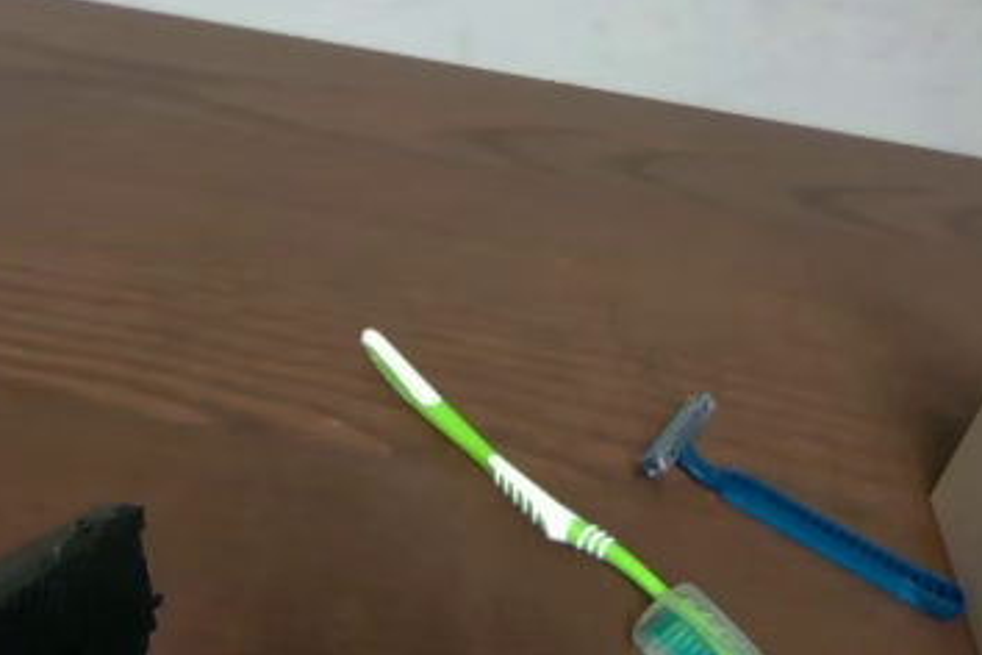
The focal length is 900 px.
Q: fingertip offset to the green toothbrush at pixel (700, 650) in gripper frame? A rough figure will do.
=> right by 0.04 m, then down by 0.15 m, then forward by 0.11 m
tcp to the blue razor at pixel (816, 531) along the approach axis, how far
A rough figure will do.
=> 0.17 m
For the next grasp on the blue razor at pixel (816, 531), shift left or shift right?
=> right
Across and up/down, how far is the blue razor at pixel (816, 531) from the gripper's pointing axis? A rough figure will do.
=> right by 0.09 m, then down by 0.16 m
